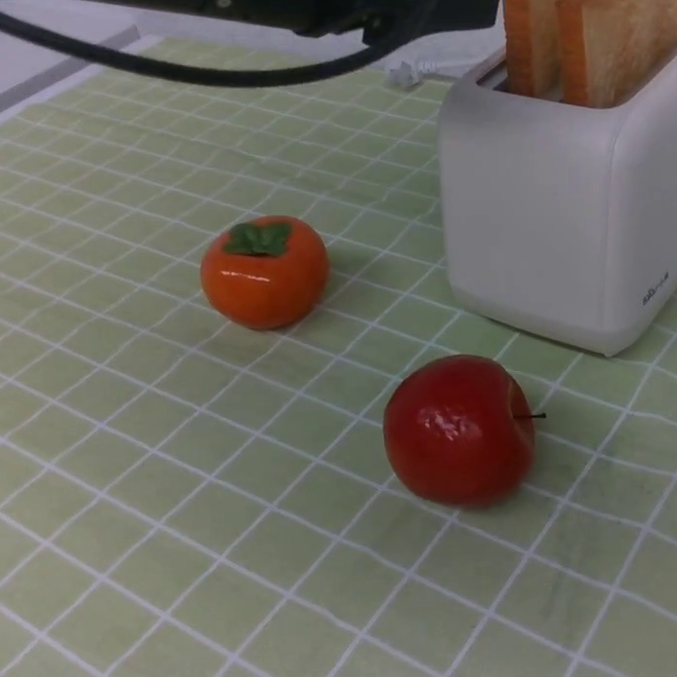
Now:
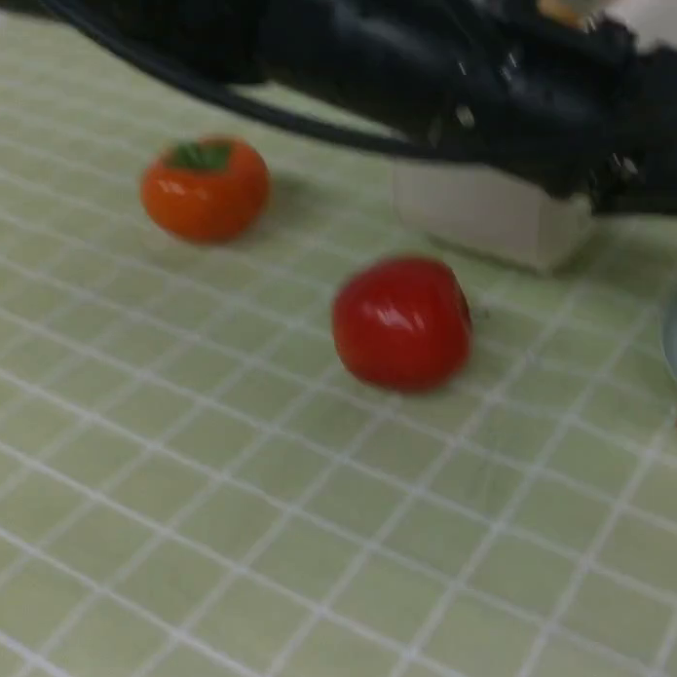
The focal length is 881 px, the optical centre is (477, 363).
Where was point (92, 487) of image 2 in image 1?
[158, 605]
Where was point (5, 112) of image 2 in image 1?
[71, 190]
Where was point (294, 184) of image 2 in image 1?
[355, 263]
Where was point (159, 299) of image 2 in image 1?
[223, 393]
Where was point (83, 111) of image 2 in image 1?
[146, 188]
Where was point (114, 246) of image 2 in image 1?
[178, 335]
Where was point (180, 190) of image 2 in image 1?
[241, 276]
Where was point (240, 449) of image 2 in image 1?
[306, 562]
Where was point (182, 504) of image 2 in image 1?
[249, 625]
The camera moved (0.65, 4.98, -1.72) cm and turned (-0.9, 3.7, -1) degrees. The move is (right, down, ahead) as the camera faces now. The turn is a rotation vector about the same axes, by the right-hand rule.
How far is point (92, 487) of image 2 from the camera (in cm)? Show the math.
Same point in image 1: (158, 605)
Lens distortion: small
Without the rotation = (158, 605) rotated by (0.9, -3.7, 1) degrees = (89, 590)
Parallax in y = 590 − 487 = 103 px
Pixels from centre = 590 − 363 = 227 px
Depth = (focal length × move down − pixels from centre × move ahead) ÷ parallax = (881 × 4.98 − 227 × (-1.72)) ÷ 103 = (4387.38 − (-390.44)) ÷ 103 = 4777.82 ÷ 103 = 46.4 cm
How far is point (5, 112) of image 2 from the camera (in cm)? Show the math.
Same point in image 1: (71, 190)
Lens distortion: small
Without the rotation = (71, 190) rotated by (0.9, -3.7, 1) degrees = (2, 162)
Parallax in y = 162 − 112 = 50 px
Pixels from centre = 162 − 363 = -201 px
Depth = (focal length × move down − pixels from centre × move ahead) ÷ parallax = (881 × 4.98 − (-201) × (-1.72)) ÷ 50 = (4387.38 − 345.72) ÷ 50 = 4041.66 ÷ 50 = 80.8 cm
